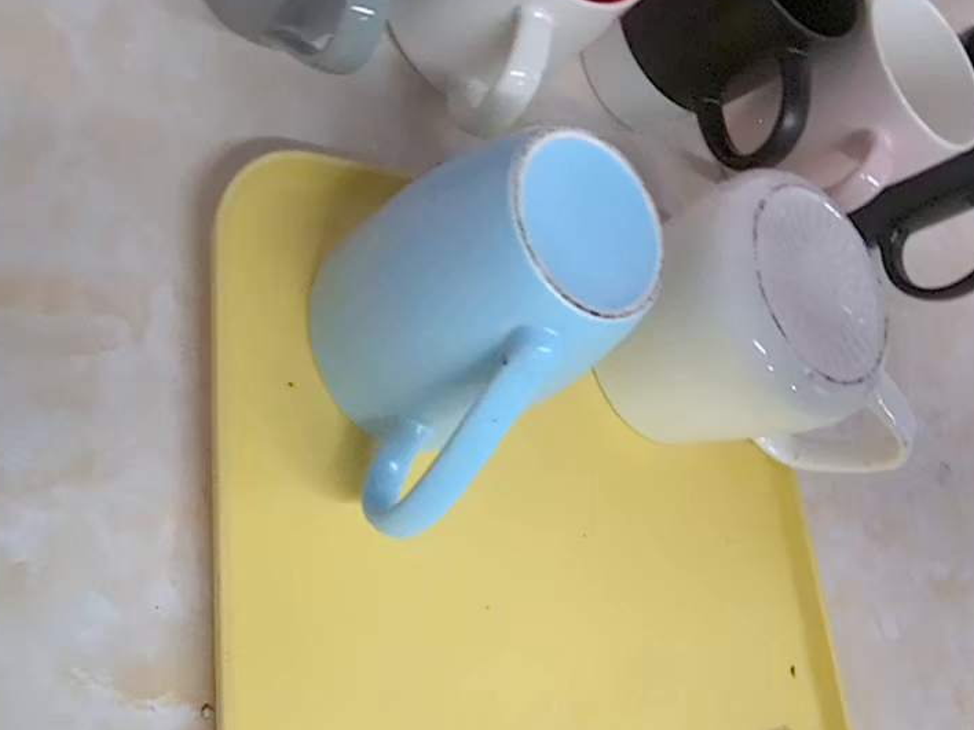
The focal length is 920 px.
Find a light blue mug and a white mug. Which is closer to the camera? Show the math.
Light blue mug: pixel (490, 283), depth ≈ 25.6 cm
White mug: pixel (747, 358), depth ≈ 31.8 cm
Compare the depths: 25.6 < 31.8
Closer: light blue mug
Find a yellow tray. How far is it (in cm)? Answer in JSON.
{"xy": [500, 690], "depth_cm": 31.7}
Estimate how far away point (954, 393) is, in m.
0.539
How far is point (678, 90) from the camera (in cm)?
42.1
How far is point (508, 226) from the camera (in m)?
0.251
